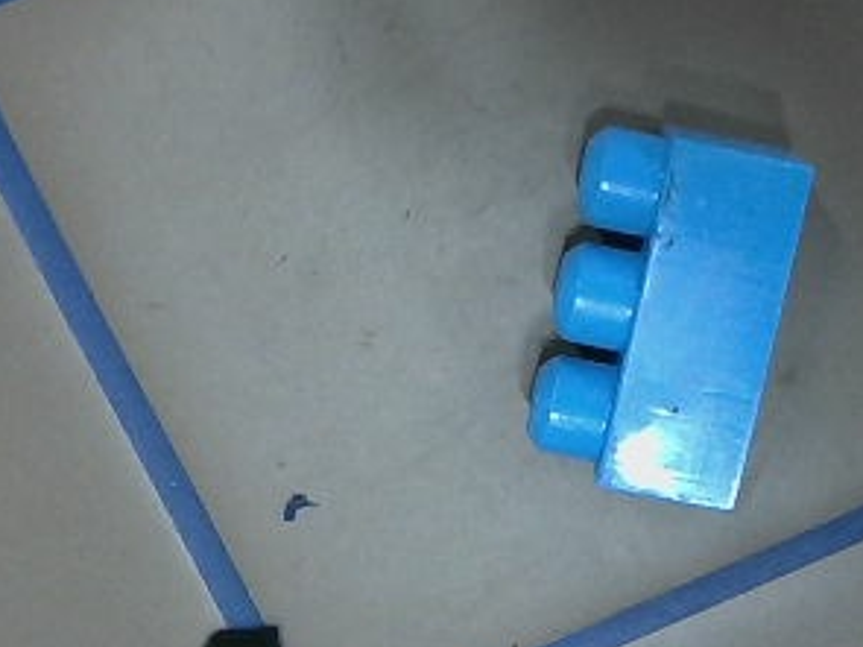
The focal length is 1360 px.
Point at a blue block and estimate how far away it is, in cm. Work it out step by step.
Pixel: (683, 305)
Opposite edges: (630, 489), (704, 136)
Apparent size = √((704 − 630)² + (489 − 136)²) = 361 px
Physical size ≈ 9.4 cm
Depth = focal length × physical size / apparent size = 1360 × 9.4 / 361 = 35.4 cm
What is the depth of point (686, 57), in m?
0.372
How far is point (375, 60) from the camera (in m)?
0.367
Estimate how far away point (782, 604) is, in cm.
39.8
